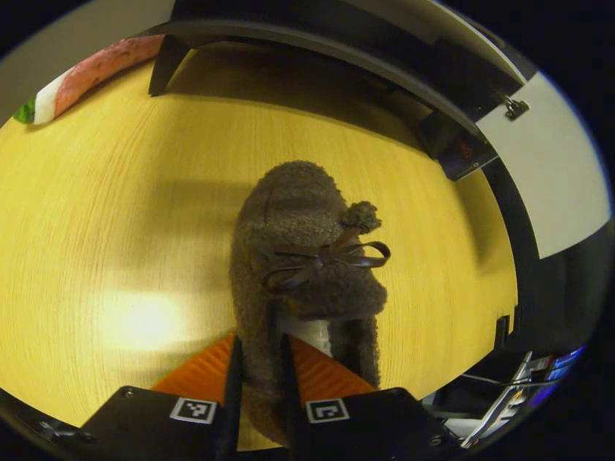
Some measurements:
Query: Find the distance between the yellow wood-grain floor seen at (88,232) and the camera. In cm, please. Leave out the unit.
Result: 12.3
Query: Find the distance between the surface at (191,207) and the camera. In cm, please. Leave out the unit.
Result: 16.9
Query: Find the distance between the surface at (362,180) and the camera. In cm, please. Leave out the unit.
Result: 26.7
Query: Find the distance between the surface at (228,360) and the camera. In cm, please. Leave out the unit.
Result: 9.6
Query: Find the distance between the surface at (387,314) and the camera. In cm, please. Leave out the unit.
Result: 20.6
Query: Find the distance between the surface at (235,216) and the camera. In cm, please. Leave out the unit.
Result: 18.1
